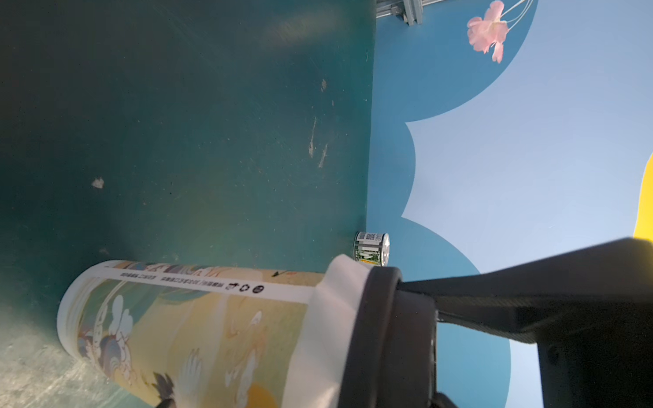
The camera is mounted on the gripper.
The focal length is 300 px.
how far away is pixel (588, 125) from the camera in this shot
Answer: roughly 23 inches
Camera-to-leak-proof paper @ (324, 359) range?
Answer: roughly 3 inches
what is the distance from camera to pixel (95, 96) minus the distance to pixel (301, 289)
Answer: roughly 2 inches
